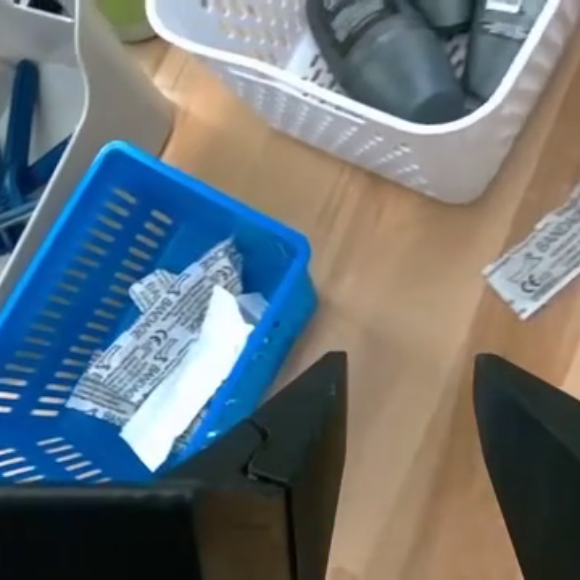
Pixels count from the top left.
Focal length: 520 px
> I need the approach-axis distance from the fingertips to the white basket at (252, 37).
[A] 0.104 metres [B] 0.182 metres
[B]
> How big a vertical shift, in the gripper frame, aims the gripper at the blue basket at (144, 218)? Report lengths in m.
0.003 metres up
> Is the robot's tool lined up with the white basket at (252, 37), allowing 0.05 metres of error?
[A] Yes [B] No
[B]
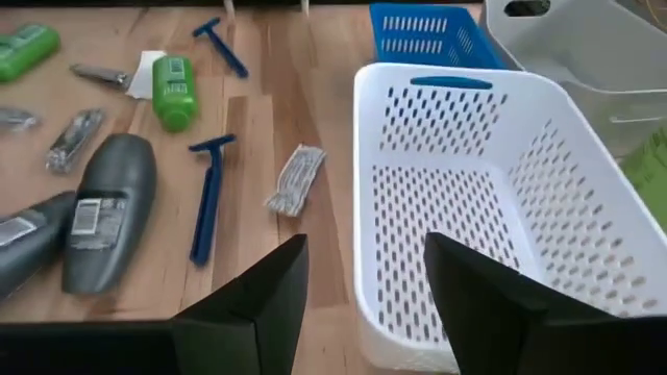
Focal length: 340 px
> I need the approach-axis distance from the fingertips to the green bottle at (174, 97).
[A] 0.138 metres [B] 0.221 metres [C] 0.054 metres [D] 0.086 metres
[B]
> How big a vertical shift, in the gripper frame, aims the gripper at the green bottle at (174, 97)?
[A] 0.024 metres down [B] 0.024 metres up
[B]
